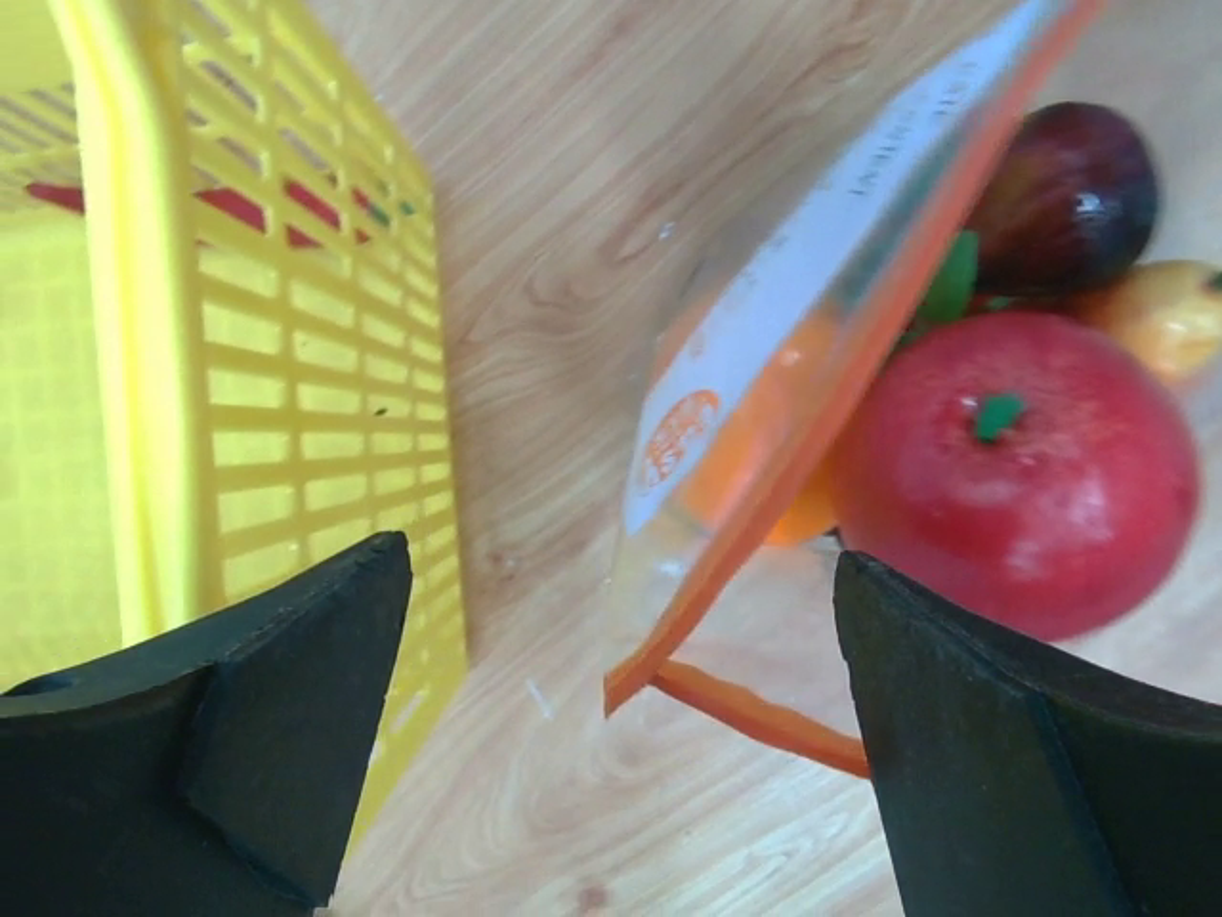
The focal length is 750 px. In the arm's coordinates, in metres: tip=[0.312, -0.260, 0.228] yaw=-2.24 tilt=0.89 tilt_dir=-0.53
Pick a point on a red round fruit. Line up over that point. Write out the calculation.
Red round fruit: pixel (1016, 467)
Going straight down, the gripper lands at: (703, 509)
Offset right in the image: about 0.077 m
Offset up in the image: about 0.020 m
Image right, in the arm's axes = (cos(yaw), sin(yaw)) = (cos(-2.24), sin(-2.24)) = (-0.620, -0.784)
Image up, in the arm's axes = (-sin(yaw), cos(yaw)) = (0.784, -0.620)
Move = offset right * image right + offset up * image up = 0.077 * (-0.620, -0.784) + 0.020 * (0.784, -0.620) = (-0.032, -0.073) m
New position = tip + move = (0.312, -0.260) + (-0.032, -0.073) = (0.280, -0.333) m
Distance to move = sqrt((-0.032)^2 + (-0.073)^2) = 0.080 m
Lined up before moving (within 0.02 m)? 0.080 >= 0.02, so no
